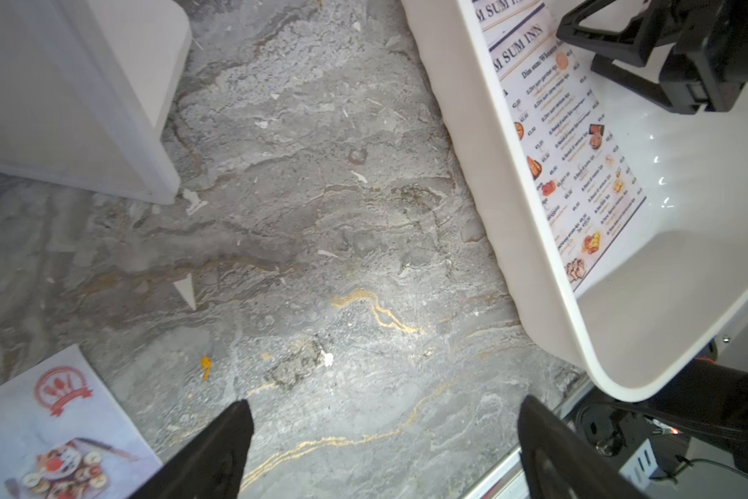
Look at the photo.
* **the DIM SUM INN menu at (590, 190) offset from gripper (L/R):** Right 189 millimetres.
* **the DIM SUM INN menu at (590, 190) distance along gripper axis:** 195 millimetres.
